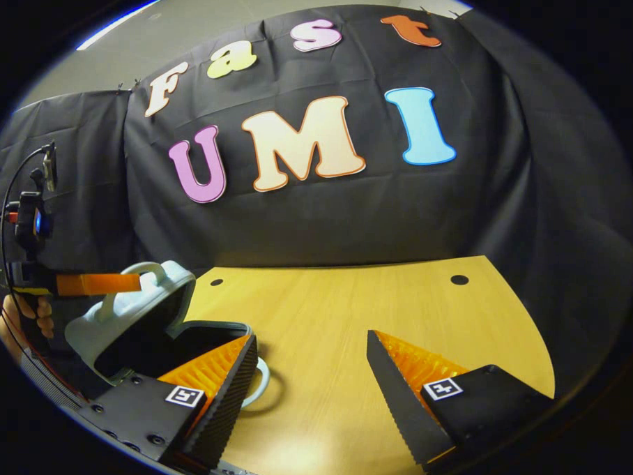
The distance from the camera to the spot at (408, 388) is 7.2 centimeters.
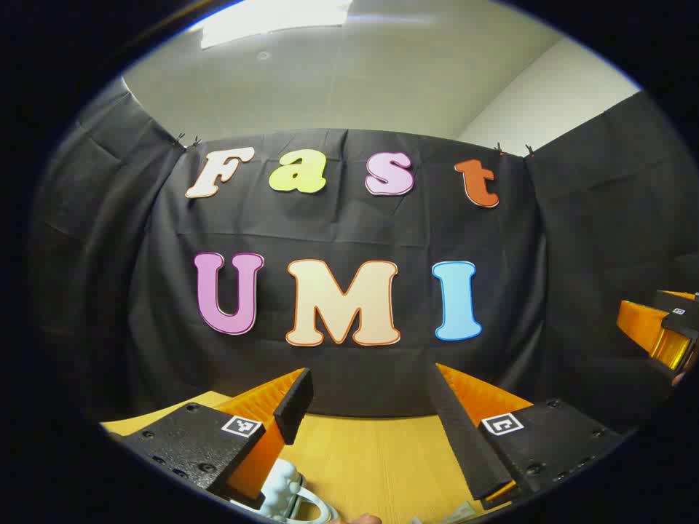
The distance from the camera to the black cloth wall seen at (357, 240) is 74.1 centimeters.
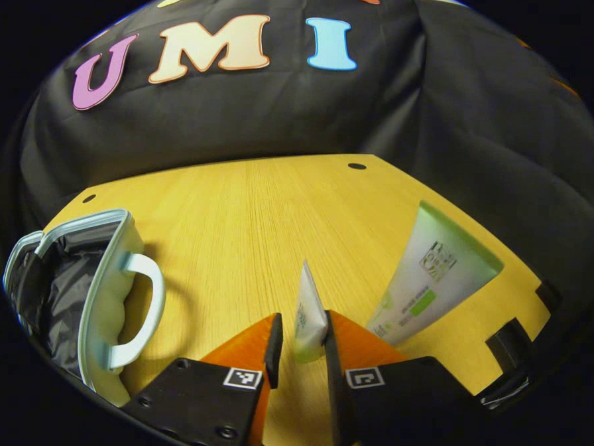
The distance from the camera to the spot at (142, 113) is 41.8 centimeters.
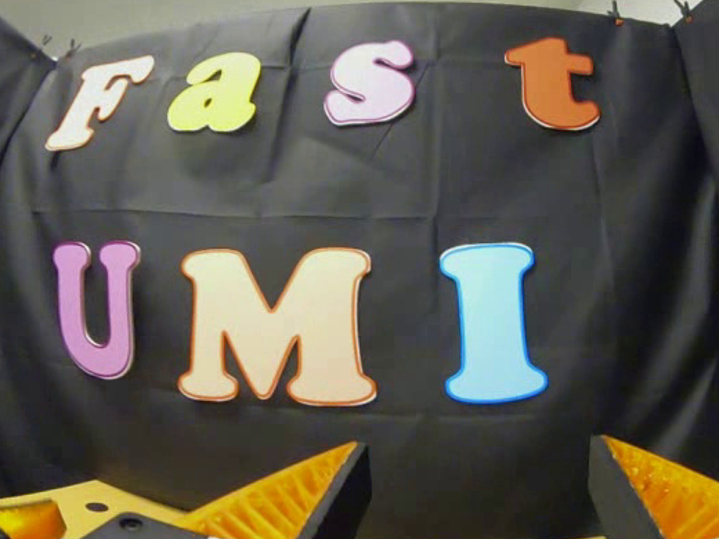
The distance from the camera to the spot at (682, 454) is 62.5 centimeters.
